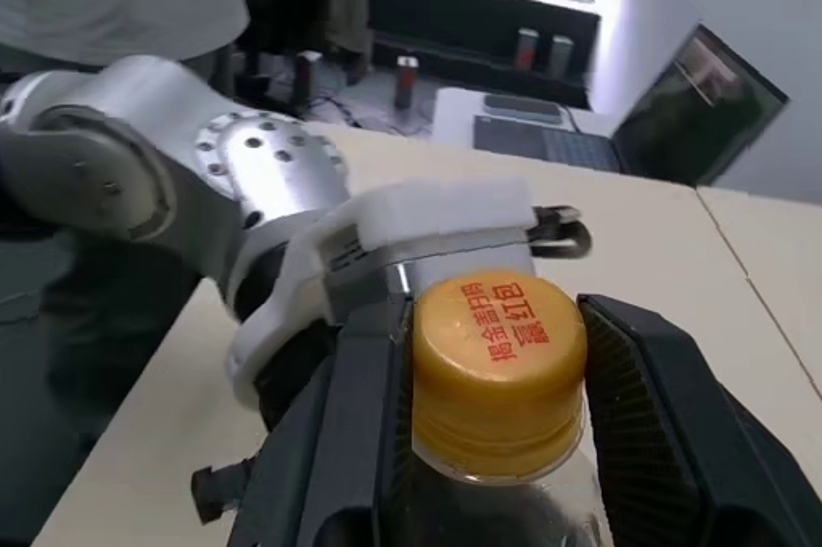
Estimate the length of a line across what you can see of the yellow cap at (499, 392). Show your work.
Physical size ≈ 3.1 cm
Opposite edges: (499, 271), (499, 478)
Size in pixels = 478 − 271 = 207 px
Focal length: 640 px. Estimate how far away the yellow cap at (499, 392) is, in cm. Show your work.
Depth = focal length × physical size / size in pixels = 640 × 3.1 / 207 = 9.6 cm
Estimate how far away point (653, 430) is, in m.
0.069
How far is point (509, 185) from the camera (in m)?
0.137
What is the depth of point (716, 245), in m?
0.524
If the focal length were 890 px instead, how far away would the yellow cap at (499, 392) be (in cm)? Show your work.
Depth = focal length × physical size / size in pixels = 890 × 3.1 / 207 = 13.3 cm
